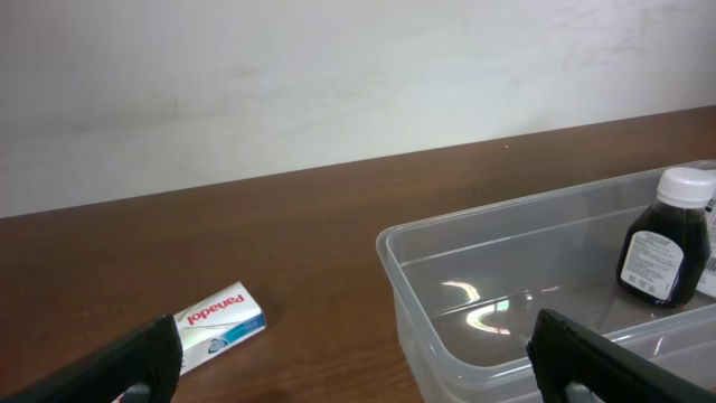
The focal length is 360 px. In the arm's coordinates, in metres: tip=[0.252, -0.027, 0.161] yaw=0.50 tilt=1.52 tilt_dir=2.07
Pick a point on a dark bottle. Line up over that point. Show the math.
Dark bottle: pixel (667, 247)
Where the gripper would land: below the picture
Gap right in the picture ≈ 0.228 m
Gap up in the picture ≈ 0.157 m
Picture right, in the arm's axes = (cos(yaw), sin(yaw)) = (cos(0.50), sin(0.50)) = (0.878, 0.479)
Picture up, in the arm's axes = (-sin(yaw), cos(yaw)) = (-0.479, 0.878)
Move = gap right * picture right + gap up * picture up = 0.228 * (0.878, 0.479) + 0.157 * (-0.479, 0.878) = (0.125, 0.247) m
Goal = tip + move = (0.252, -0.027) + (0.125, 0.247) = (0.377, 0.220) m
Length of the move = sqrt(0.125^2 + 0.247^2) = 0.277 m
Lined up already (within 0.02 m)? 0.277 >= 0.02, so no
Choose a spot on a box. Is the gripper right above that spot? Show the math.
Box: pixel (225, 319)
Where the gripper would land: below the picture
Gap right in the picture ≈ -0.122 m
Gap up in the picture ≈ 0.148 m
Picture right, in the arm's axes = (cos(yaw), sin(yaw)) = (cos(0.50), sin(0.50)) = (0.878, 0.479)
Picture up, in the arm's axes = (-sin(yaw), cos(yaw)) = (-0.479, 0.878)
Move = gap right * picture right + gap up * picture up = -0.122 * (0.878, 0.479) + 0.148 * (-0.479, 0.878) = (-0.178, 0.072) m
Goal = tip + move = (0.252, -0.027) + (-0.178, 0.072) = (0.074, 0.045) m
Length of the move = sqrt((-0.178)^2 + 0.072^2) = 0.192 m
Lined up (within 0.02 m)? 0.192 >= 0.02, so no
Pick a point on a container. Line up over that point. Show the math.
Container: pixel (493, 262)
Where the gripper would land: below the picture
Gap right in the picture ≈ 0.102 m
Gap up in the picture ≈ 0.172 m
Picture right, in the arm's axes = (cos(yaw), sin(yaw)) = (cos(0.50), sin(0.50)) = (0.878, 0.479)
Picture up, in the arm's axes = (-sin(yaw), cos(yaw)) = (-0.479, 0.878)
Move = gap right * picture right + gap up * picture up = 0.102 * (0.878, 0.479) + 0.172 * (-0.479, 0.878) = (0.007, 0.200) m
Goal = tip + move = (0.252, -0.027) + (0.007, 0.200) = (0.259, 0.173) m
Length of the move = sqrt(0.007^2 + 0.200^2) = 0.200 m
Lined up already (within 0.02 m)? 0.200 >= 0.02, so no
